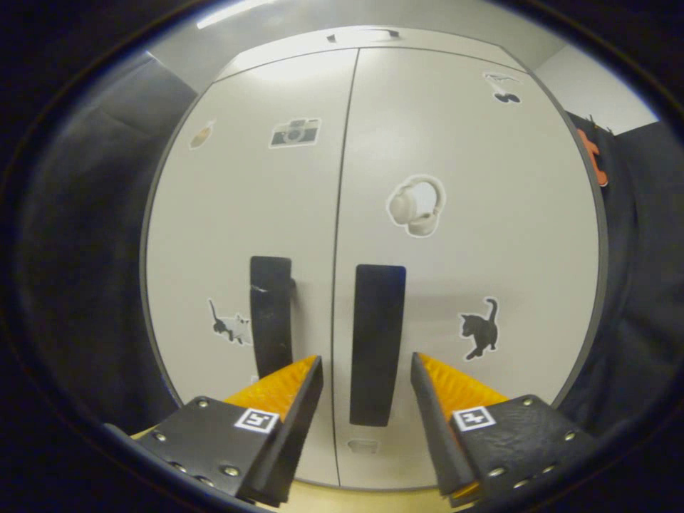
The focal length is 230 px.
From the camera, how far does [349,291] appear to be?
17.5 cm

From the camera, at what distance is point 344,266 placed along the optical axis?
175mm

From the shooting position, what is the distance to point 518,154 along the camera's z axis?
14.5 cm

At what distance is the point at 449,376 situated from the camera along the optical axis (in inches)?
4.04

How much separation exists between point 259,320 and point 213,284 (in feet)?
0.283

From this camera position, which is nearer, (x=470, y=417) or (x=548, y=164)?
(x=470, y=417)

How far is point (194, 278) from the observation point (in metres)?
0.206

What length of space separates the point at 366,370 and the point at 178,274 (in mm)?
225

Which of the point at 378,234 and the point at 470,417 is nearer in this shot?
the point at 470,417

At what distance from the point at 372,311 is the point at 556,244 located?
0.177 metres

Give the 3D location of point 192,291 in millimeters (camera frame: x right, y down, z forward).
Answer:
(-162, 40, 206)

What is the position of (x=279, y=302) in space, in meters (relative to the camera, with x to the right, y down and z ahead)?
(-0.043, 0.035, 0.149)

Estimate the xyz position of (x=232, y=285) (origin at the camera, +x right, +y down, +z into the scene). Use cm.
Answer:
(-10.3, 2.9, 19.5)

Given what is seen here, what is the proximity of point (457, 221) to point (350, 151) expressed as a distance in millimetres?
110

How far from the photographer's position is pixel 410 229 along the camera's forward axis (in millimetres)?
166

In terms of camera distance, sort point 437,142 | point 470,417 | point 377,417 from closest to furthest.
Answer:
point 470,417, point 377,417, point 437,142

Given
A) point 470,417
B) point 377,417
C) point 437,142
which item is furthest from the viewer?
point 437,142

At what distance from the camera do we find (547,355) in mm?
132

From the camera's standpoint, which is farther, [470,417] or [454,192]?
[454,192]

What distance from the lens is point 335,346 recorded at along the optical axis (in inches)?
6.96

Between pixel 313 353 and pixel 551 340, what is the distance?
8.88 inches

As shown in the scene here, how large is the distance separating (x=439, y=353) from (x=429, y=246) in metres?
0.099

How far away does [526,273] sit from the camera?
143mm
